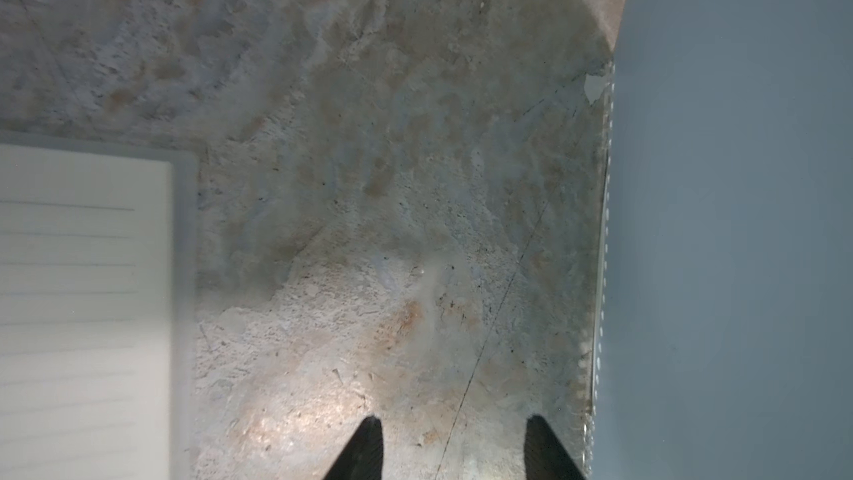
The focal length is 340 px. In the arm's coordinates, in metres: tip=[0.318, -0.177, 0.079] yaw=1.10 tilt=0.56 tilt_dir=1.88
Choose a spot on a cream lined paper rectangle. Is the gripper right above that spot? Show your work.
Cream lined paper rectangle: at (72, 320)
Going straight down, the gripper lands at: (393, 338)
Gap right in the image ~ -0.108 m
Gap up in the image ~ 0.022 m
Image right, in the arm's axes = (cos(yaw), sin(yaw)) = (cos(1.10), sin(1.10)) = (0.454, 0.891)
Image up, in the arm's axes = (-sin(yaw), cos(yaw)) = (-0.891, 0.454)
Move = gap right * image right + gap up * image up = -0.108 * (0.454, 0.891) + 0.022 * (-0.891, 0.454) = (-0.069, -0.086) m
Goal = tip + move = (0.318, -0.177) + (-0.069, -0.086) = (0.249, -0.263) m
Distance to move = sqrt((-0.069)**2 + (-0.086)**2) = 0.110 m
Lined up (within 0.02 m)? 0.110 >= 0.02, so no
